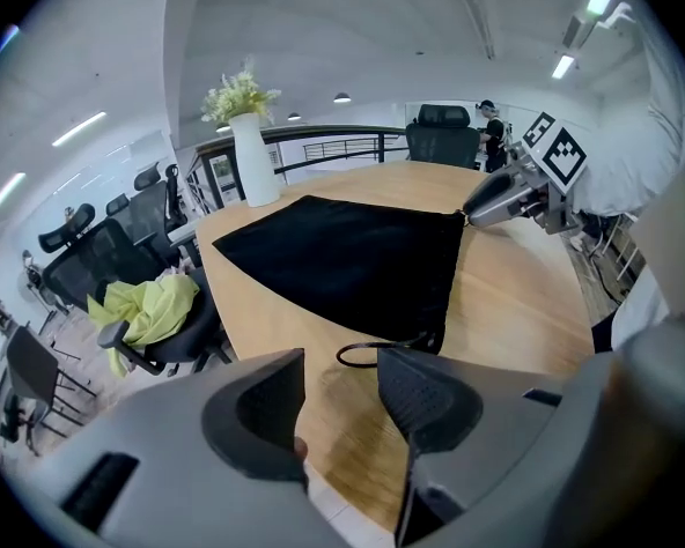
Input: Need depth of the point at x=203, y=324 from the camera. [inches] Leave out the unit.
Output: 19.4
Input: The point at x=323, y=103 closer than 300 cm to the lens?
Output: no
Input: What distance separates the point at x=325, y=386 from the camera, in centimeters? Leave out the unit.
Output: 10.5
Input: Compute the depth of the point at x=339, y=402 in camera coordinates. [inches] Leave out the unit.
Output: 3.8
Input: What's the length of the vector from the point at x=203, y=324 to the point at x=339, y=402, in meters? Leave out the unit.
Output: 0.623
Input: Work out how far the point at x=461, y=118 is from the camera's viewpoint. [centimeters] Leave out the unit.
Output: 78.4
